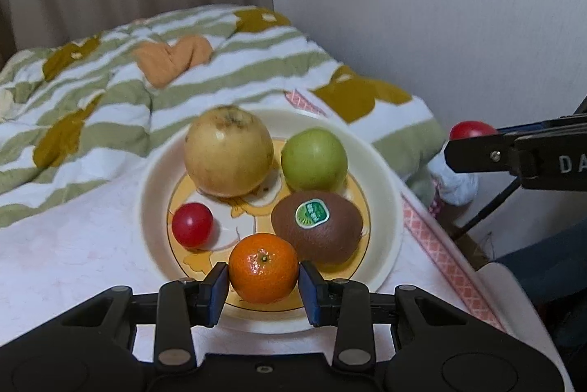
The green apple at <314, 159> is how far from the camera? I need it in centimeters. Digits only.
21.9
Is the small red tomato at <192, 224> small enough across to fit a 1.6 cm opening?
no
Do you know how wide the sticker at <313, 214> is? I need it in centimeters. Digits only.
2.2
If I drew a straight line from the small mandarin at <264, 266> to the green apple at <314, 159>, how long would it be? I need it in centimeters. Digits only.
10.7
